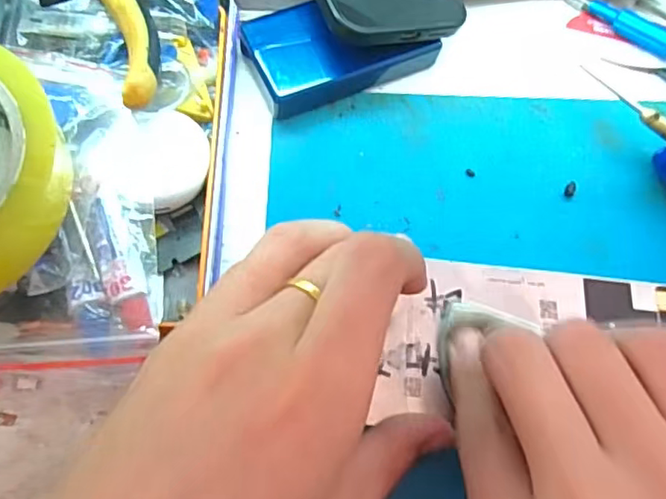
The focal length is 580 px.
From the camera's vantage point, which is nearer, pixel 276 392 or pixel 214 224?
pixel 276 392

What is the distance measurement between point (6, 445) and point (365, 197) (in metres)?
0.174

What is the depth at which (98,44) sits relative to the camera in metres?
0.258

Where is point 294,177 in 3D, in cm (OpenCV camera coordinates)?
(-1.9, -3.5, 26.4)

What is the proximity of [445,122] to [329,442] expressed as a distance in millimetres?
172

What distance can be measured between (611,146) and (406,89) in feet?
0.328

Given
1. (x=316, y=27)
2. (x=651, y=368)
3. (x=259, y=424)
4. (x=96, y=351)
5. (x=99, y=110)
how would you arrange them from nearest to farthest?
(x=259, y=424) → (x=651, y=368) → (x=96, y=351) → (x=99, y=110) → (x=316, y=27)

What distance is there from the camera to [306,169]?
0.266m

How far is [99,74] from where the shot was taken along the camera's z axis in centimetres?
24.0

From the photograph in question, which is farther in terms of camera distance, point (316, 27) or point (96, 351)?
point (316, 27)

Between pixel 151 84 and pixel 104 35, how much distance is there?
67 mm

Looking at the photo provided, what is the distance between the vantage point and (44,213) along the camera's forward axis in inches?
7.94

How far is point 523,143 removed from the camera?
27.9 centimetres

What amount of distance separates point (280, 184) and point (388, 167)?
0.051 metres

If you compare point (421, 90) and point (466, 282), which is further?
point (421, 90)

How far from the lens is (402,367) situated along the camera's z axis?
240mm

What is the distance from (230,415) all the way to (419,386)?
10.4 centimetres

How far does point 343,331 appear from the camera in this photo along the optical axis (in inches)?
6.44

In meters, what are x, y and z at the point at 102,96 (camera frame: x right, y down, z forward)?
(-0.099, -0.066, 0.234)

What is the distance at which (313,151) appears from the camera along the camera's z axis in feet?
0.885

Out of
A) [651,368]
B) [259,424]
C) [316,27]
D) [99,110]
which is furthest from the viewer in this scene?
[316,27]

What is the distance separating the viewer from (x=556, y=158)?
27.7 centimetres

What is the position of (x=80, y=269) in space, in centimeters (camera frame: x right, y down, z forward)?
(-9.5, 0.7, 21.4)
